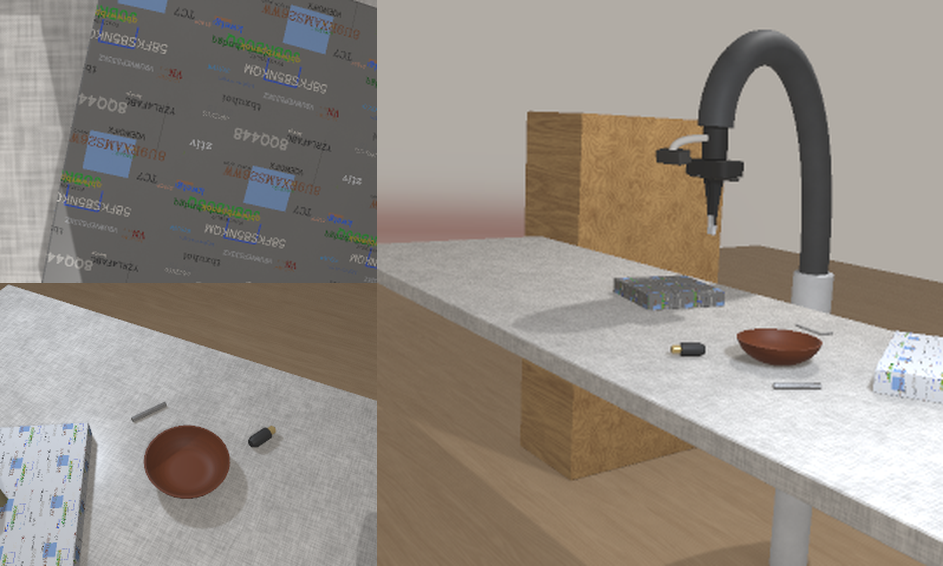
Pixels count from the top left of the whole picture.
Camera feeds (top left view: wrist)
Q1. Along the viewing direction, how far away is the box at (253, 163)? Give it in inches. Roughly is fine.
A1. Around 9 inches.

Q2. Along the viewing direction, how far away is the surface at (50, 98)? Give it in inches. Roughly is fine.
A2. Around 10 inches.

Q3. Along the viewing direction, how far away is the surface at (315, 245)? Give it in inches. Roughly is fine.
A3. Around 10 inches.

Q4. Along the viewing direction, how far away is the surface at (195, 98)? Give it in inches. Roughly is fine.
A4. Around 9 inches.

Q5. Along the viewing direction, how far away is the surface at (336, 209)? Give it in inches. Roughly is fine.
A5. Around 10 inches.

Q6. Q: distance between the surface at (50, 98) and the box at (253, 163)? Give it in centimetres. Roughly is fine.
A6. Around 9 centimetres.

